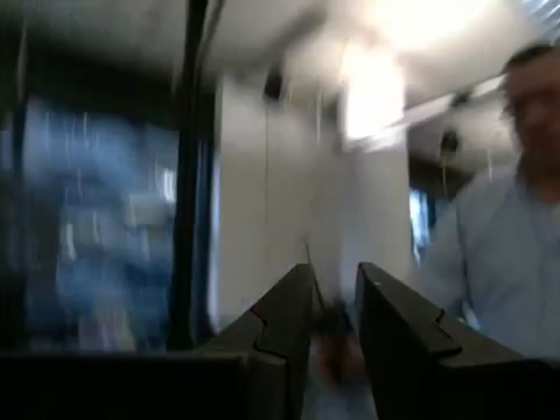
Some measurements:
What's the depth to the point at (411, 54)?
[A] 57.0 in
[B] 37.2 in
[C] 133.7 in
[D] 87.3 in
D
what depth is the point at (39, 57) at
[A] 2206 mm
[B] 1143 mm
A
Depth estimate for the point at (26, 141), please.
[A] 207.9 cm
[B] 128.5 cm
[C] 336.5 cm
A
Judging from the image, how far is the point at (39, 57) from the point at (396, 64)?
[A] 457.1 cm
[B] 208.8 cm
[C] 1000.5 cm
B
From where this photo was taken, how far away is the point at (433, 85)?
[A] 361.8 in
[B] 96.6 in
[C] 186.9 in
B
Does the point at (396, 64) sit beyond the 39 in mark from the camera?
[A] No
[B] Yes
B
